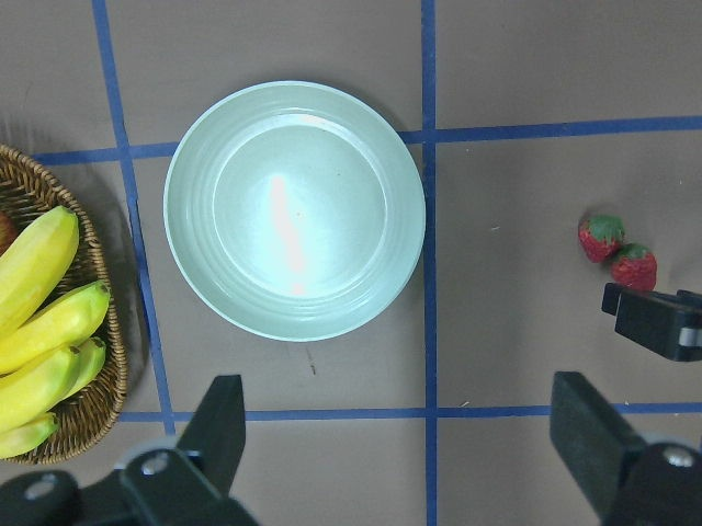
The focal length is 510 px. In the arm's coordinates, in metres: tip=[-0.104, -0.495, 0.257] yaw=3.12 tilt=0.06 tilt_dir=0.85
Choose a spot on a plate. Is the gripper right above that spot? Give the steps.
Plate: at (296, 216)
Where the gripper would land: (393, 234)
Gap right in the picture: about -0.074 m
Gap up in the picture: about 0.012 m
Picture right, in the arm's axes = (cos(yaw), sin(yaw)) = (cos(3.12), sin(3.12)) = (-1.000, 0.022)
Picture up, in the arm's axes = (-sin(yaw), cos(yaw)) = (-0.022, -1.000)
Move = gap right * picture right + gap up * picture up = -0.074 * (-1.000, 0.022) + 0.012 * (-0.022, -1.000) = (0.074, -0.014) m
Target = tip + move = (-0.104, -0.495) + (0.074, -0.014) = (-0.030, -0.509) m
Length of the move = sqrt(0.074^2 + (-0.014)^2) = 0.075 m
Lined up (within 0.02 m)? 0.075 >= 0.02, so no
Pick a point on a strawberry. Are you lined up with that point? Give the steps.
Strawberry: at (634, 265)
Where the gripper would land: (393, 234)
Gap right in the picture: about 0.180 m
Gap up in the picture: about -0.024 m
Picture right, in the arm's axes = (cos(yaw), sin(yaw)) = (cos(3.12), sin(3.12)) = (-1.000, 0.022)
Picture up, in the arm's axes = (-sin(yaw), cos(yaw)) = (-0.022, -1.000)
Move = gap right * picture right + gap up * picture up = 0.180 * (-1.000, 0.022) + (-0.024) * (-0.022, -1.000) = (-0.179, 0.028) m
Target = tip + move = (-0.104, -0.495) + (-0.179, 0.028) = (-0.283, -0.467) m
Length of the move = sqrt((-0.179)^2 + 0.028^2) = 0.181 m
Lined up (within 0.02 m)? 0.181 >= 0.02, so no
